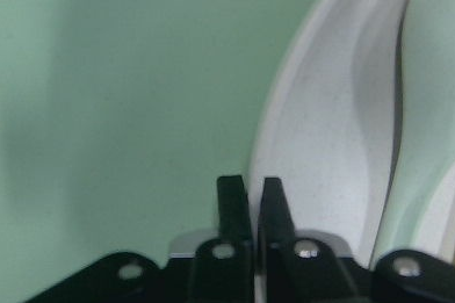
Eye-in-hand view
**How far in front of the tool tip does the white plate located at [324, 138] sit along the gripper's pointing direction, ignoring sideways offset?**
Roughly 1.2cm

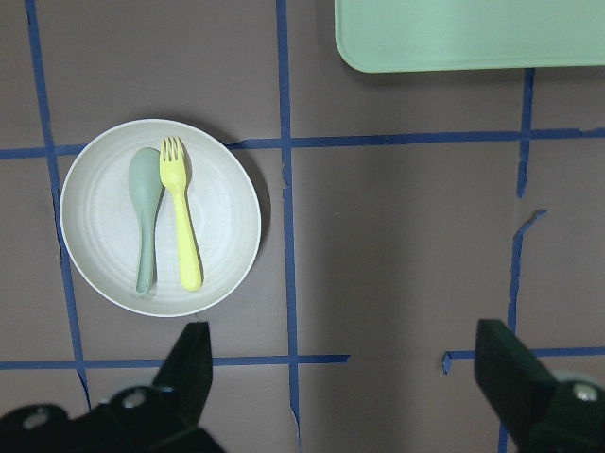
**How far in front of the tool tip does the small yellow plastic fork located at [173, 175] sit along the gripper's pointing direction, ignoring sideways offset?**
Roughly 28.7cm

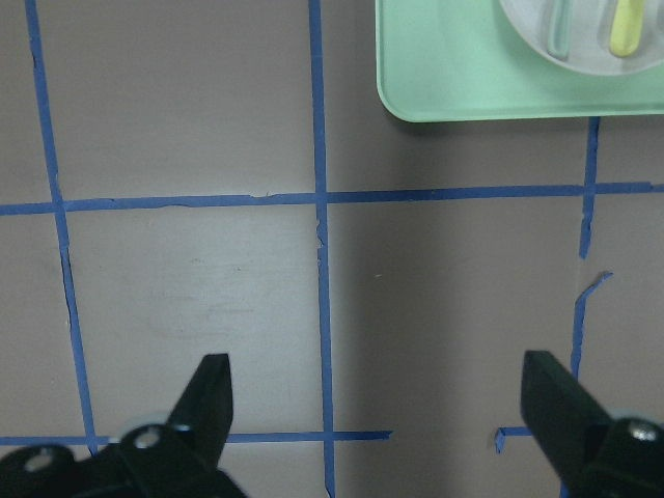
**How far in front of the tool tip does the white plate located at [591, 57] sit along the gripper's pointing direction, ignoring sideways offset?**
Roughly 29.3cm

